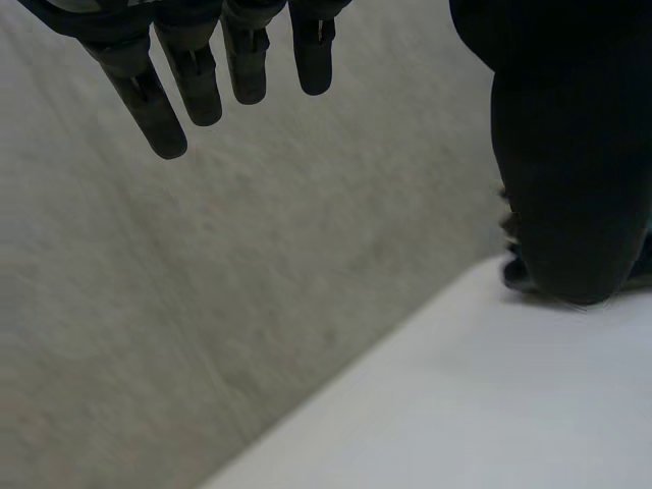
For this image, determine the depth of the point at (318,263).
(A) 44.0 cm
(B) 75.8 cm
(B) 75.8 cm
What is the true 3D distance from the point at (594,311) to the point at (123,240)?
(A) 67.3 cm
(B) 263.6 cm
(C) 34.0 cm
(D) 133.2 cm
(A) 67.3 cm
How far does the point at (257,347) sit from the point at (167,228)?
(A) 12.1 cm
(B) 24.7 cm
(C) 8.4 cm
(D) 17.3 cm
(B) 24.7 cm
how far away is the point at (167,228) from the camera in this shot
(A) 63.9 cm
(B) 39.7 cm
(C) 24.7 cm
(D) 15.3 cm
(A) 63.9 cm
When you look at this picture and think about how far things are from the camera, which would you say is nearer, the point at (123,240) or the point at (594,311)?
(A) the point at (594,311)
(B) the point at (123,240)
(A) the point at (594,311)
